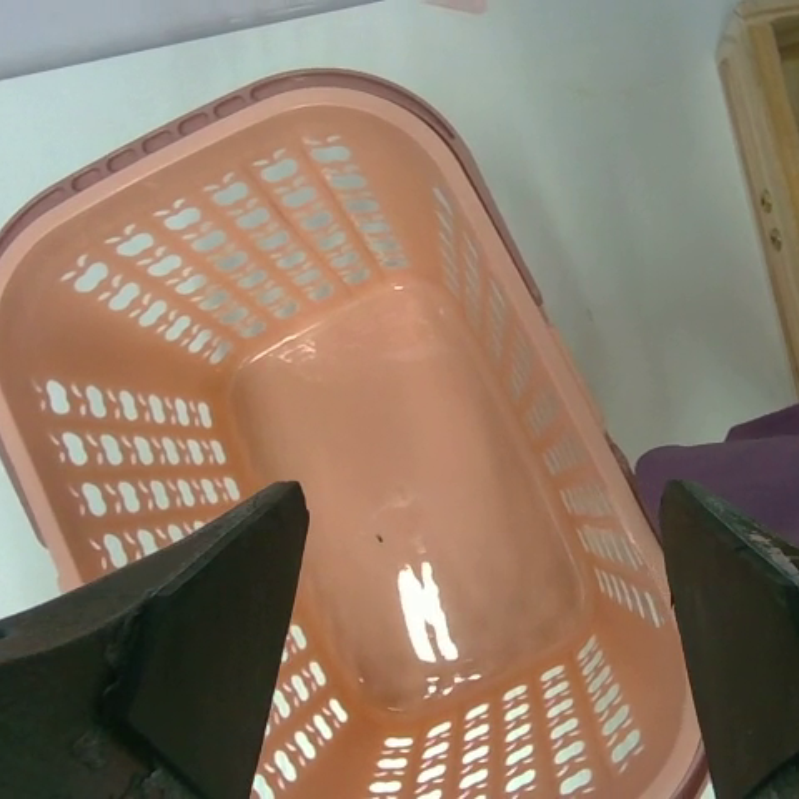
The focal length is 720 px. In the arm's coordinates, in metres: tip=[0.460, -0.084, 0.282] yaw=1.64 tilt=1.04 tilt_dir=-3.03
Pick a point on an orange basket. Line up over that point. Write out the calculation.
Orange basket: at (107, 167)
Spot straight below the gripper: (524, 504)
Offset right in the image ≈ -0.138 m
Offset up in the image ≈ 0.116 m
Image right, in the arm's axes = (cos(yaw), sin(yaw)) = (cos(1.64), sin(1.64)) = (-0.069, 0.998)
Image up, in the arm's axes = (-sin(yaw), cos(yaw)) = (-0.998, -0.069)
Move = offset right × image right + offset up × image up = -0.138 × (-0.069, 0.998) + 0.116 × (-0.998, -0.069) = (-0.106, -0.146) m
New position = tip + move = (0.460, -0.084) + (-0.106, -0.146) = (0.354, -0.230) m
Length of the move = √((-0.106)² + (-0.146)²) = 0.180 m
Lined up to begin with (within 0.02 m)? 0.180 ≥ 0.02, so no
